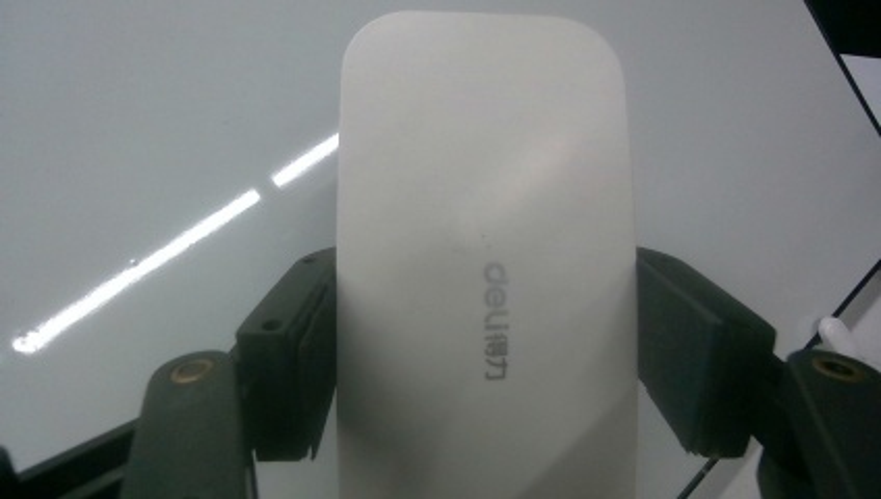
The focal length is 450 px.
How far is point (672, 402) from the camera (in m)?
0.08
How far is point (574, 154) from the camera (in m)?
0.09
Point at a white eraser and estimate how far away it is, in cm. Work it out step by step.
Pixel: (487, 246)
Edges: (337, 255), (634, 255)
Span in pixels = 634 - 337 = 297 px
Physical span ≈ 6.0 cm
Distance from the camera = focal length × physical span / span in pixels = 450 × 6.0 / 297 = 9.1 cm
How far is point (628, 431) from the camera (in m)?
0.09
